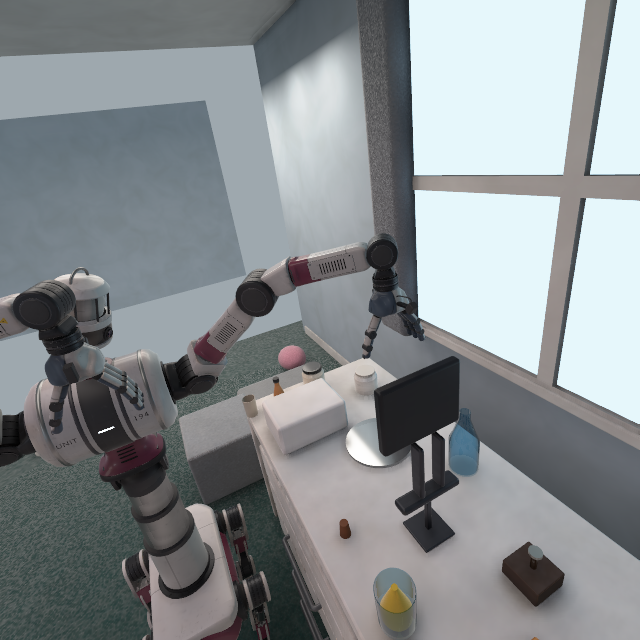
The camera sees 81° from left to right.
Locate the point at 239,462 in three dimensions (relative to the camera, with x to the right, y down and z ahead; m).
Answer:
(-0.488, 0.863, 2.242)

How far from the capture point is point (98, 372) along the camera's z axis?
0.68m

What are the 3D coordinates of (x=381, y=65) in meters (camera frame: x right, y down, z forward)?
(0.253, -1.048, 1.525)

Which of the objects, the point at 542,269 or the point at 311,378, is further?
the point at 311,378

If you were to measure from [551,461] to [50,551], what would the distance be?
2689mm

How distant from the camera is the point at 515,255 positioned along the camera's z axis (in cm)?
135.9

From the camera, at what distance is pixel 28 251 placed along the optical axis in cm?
509.2

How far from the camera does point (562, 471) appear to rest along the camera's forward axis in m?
1.57

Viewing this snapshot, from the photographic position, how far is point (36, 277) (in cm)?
522.8

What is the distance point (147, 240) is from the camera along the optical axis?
5.69m

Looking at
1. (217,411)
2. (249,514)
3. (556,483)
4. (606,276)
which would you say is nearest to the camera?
(606,276)

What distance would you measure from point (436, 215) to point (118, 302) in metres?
5.54

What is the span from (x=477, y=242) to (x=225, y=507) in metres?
2.01

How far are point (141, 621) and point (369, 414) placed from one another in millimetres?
1438

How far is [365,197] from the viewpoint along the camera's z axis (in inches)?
89.96

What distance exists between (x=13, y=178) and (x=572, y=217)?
6162 millimetres

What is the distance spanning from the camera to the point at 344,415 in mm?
1526

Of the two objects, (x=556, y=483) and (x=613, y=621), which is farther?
(x=556, y=483)

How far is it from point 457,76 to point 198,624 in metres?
2.06

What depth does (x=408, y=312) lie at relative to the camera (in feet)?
2.67

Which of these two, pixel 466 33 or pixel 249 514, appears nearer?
pixel 466 33

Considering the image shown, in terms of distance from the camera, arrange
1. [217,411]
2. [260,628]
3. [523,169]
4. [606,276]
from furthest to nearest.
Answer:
[217,411]
[260,628]
[523,169]
[606,276]

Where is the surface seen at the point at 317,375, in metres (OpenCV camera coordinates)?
(-0.012, 0.265, 1.764)
